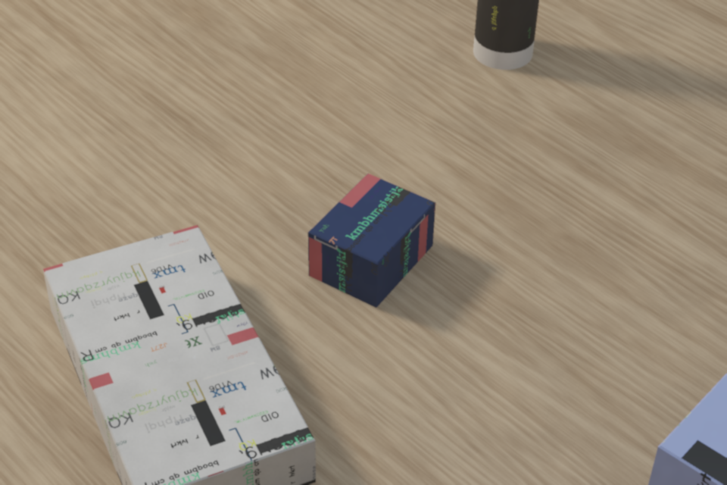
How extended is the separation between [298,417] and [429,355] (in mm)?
113

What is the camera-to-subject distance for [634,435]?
765 millimetres

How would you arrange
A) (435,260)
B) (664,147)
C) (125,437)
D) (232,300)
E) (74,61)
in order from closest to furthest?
(125,437) → (232,300) → (435,260) → (664,147) → (74,61)

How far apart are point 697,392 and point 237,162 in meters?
0.340

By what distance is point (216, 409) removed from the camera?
0.727m

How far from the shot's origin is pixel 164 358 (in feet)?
2.470

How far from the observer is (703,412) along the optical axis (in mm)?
581

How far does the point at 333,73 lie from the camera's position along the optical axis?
1.007 metres

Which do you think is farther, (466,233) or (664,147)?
(664,147)

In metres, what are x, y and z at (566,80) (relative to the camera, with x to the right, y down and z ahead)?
(0.148, -0.117, 1.005)

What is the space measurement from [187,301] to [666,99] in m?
0.401

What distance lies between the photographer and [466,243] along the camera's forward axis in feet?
2.876

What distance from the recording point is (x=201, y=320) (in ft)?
2.538

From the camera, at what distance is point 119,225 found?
0.884 m

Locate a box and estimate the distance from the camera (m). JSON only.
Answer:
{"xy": [177, 368], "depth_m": 0.747}

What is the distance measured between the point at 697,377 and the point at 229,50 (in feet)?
1.415

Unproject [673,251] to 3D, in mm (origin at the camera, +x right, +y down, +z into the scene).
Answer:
(196, 6, 875)
